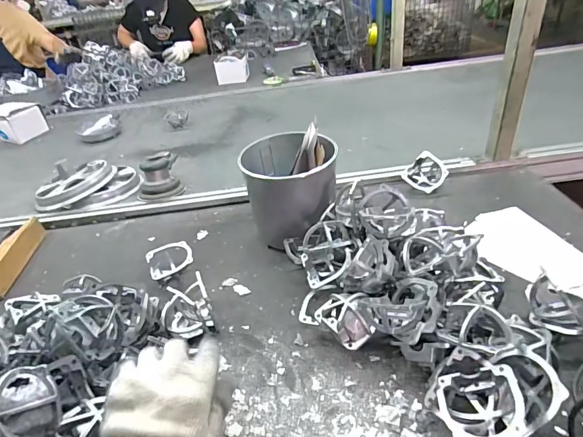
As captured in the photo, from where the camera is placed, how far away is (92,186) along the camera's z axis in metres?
0.996

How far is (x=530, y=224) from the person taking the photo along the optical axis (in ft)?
2.451

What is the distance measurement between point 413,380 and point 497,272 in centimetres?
26.9

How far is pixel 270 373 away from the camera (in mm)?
551

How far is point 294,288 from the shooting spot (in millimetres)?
677

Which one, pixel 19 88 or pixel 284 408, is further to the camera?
pixel 19 88

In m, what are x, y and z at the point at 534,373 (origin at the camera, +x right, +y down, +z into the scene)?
(0.290, 0.186, 0.467)

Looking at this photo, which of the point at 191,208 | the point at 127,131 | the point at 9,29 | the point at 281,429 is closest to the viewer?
the point at 281,429

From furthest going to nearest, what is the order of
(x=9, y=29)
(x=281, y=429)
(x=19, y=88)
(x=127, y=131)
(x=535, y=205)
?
1. (x=9, y=29)
2. (x=19, y=88)
3. (x=127, y=131)
4. (x=535, y=205)
5. (x=281, y=429)

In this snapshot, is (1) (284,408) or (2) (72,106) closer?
(1) (284,408)

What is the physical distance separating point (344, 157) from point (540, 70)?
0.974 m

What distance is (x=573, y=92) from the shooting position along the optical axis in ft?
4.668

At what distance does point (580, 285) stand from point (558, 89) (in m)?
1.151

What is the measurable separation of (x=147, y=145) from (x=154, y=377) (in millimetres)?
1111

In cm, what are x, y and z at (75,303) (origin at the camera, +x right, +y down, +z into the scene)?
(-28.0, 11.1, 50.8)

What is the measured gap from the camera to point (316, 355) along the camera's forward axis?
566 millimetres

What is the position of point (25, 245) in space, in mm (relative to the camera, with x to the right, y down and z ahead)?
(-569, 58, 837)

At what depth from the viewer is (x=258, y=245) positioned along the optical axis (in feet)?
2.589

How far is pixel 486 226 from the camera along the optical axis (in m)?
0.759

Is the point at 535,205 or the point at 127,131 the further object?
the point at 127,131

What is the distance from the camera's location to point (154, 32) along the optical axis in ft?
7.580

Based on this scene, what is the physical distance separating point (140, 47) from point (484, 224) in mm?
2285

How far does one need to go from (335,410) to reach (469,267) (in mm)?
277
